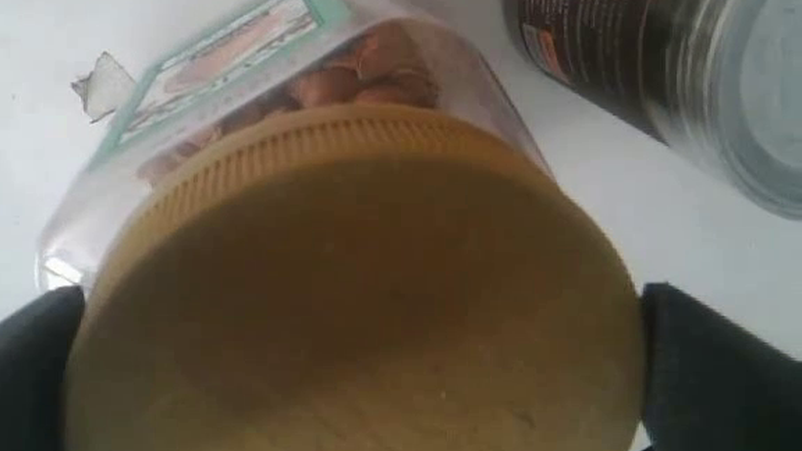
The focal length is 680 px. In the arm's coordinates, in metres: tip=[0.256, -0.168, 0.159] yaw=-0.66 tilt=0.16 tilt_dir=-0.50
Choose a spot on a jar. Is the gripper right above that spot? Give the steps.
Jar: pixel (344, 309)
Spot straight below the gripper: (363, 334)
Gap right in the picture ≈ -0.007 m
Gap up in the picture ≈ 0.021 m
Picture right, in the arm's axes = (cos(yaw), sin(yaw)) = (cos(-0.66), sin(-0.66)) = (0.790, -0.613)
Picture up, in the arm's axes = (-sin(yaw), cos(yaw)) = (0.613, 0.790)
Move = gap right · picture right + gap up · picture up = -0.007 · (0.790, -0.613) + 0.021 · (0.613, 0.790) = (0.007, 0.021) m
Target = tip + move = (0.256, -0.168) + (0.007, 0.021) = (0.263, -0.147) m
Distance to move = √(0.007² + 0.021²) = 0.022 m
Lined up (within 0.02 m)? 0.022 ≥ 0.02, so no
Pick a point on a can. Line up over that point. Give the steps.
Can: pixel (663, 3)
Spot straight below the gripper: (363, 334)
Gap right in the picture ≈ 0.077 m
Gap up in the picture ≈ 0.051 m
Picture right, in the arm's axes = (cos(yaw), sin(yaw)) = (cos(-0.66), sin(-0.66)) = (0.790, -0.613)
Picture up, in the arm's axes = (-sin(yaw), cos(yaw)) = (0.613, 0.790)
Move = gap right · picture right + gap up · picture up = 0.077 · (0.790, -0.613) + 0.051 · (0.613, 0.790) = (0.092, -0.007) m
Target = tip + move = (0.256, -0.168) + (0.092, -0.007) = (0.348, -0.175) m
Distance to move = √(0.092² + (-0.007)²) = 0.092 m
Already lined up (within 0.02 m)? 0.092 ≥ 0.02, so no
